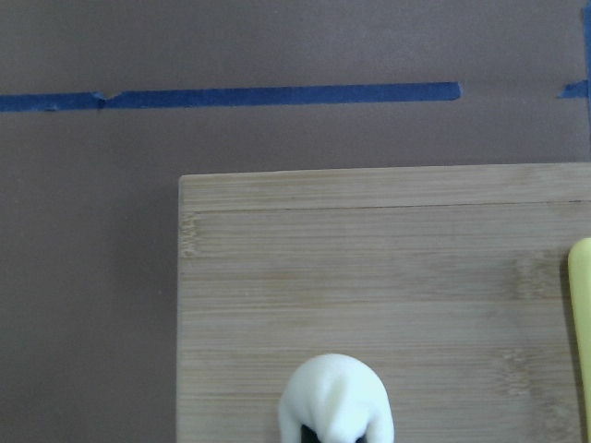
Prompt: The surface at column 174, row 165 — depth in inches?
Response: About 9.2 in from the camera.

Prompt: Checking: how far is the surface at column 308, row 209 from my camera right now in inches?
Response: Somewhere near 8.3 in.

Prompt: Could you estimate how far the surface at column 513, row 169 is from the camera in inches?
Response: 8.2 in.

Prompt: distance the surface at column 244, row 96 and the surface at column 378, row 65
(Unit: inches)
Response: 3.0 in

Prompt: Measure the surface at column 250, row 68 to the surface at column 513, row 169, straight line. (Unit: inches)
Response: About 5.8 in.

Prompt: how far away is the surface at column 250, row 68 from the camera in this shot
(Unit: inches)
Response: The depth is 9.3 in.

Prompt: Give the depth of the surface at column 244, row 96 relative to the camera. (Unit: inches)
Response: The depth is 9.3 in.

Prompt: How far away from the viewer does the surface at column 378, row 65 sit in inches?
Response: Its depth is about 9.2 in.

